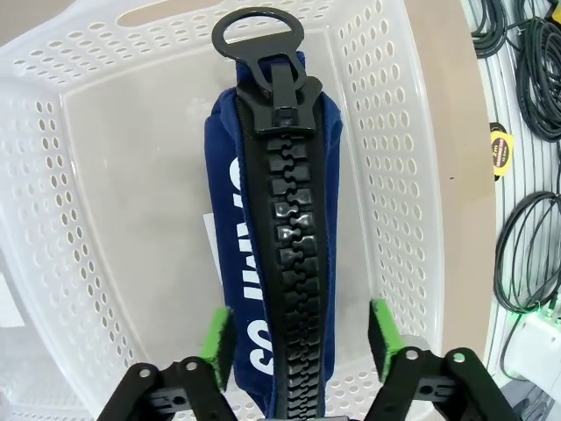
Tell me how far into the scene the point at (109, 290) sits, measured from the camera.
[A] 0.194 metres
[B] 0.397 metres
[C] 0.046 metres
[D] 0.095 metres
[A] 0.194 metres
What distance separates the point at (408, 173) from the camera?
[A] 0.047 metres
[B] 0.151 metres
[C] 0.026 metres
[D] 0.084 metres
[B] 0.151 metres
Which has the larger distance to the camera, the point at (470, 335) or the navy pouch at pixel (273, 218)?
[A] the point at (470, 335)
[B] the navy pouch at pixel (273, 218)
[A] the point at (470, 335)
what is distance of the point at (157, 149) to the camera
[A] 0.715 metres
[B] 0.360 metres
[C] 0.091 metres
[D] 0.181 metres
[D] 0.181 metres
